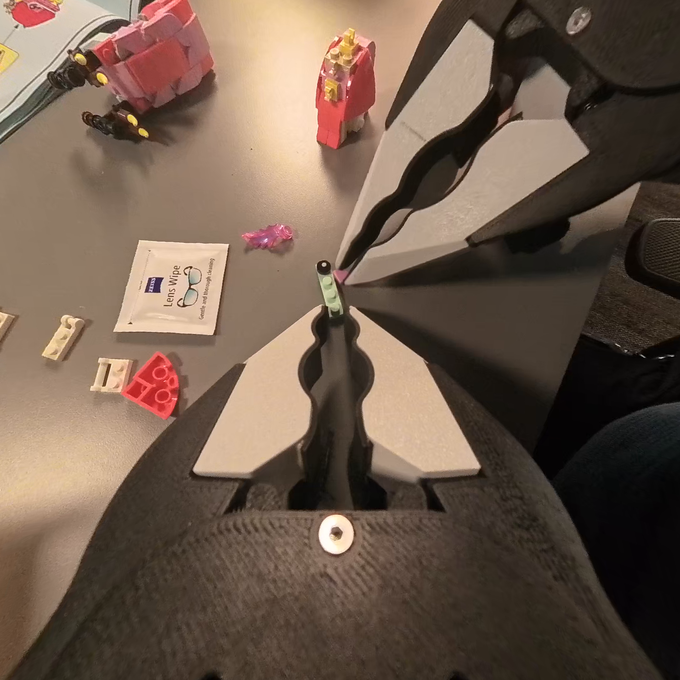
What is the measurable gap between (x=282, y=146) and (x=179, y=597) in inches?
8.56

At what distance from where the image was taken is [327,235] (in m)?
0.17

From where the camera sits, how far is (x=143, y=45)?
0.537 feet

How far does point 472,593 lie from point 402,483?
0.03 m

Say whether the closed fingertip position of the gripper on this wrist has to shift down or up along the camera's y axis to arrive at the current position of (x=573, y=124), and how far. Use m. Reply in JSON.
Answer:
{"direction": "up", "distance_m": 0.052}

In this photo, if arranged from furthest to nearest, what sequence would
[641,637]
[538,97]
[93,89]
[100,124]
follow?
[93,89], [100,124], [538,97], [641,637]

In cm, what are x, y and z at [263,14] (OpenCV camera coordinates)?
(-5.9, -25.0, 21.9)

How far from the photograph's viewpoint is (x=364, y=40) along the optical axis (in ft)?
0.51

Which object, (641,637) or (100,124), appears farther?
(100,124)

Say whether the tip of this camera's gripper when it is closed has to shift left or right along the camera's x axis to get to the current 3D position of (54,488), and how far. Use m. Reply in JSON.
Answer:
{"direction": "left", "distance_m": 0.128}

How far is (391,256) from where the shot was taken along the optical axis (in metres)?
0.13

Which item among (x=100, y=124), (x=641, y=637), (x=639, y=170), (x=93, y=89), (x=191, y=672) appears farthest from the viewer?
(x=93, y=89)

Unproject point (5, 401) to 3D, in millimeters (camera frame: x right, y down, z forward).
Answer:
(-160, 29, 137)

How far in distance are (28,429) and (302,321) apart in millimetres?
140

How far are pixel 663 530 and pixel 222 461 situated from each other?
205mm

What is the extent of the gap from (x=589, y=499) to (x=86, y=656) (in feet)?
0.79

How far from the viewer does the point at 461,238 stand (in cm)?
11.2

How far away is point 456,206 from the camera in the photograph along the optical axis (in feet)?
0.36

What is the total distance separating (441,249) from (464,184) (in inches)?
0.95

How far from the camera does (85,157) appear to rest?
0.18 metres

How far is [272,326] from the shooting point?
152 mm

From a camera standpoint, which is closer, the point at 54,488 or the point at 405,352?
the point at 405,352

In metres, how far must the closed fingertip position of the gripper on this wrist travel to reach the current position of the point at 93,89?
0.23

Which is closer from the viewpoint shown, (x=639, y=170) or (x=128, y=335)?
(x=639, y=170)

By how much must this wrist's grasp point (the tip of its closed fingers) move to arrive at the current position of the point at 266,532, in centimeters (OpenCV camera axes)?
(-1.3, 4.9, -10.2)

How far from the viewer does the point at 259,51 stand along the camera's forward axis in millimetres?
208

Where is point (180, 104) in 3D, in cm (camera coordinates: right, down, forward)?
(-10.8, -15.8, 19.2)
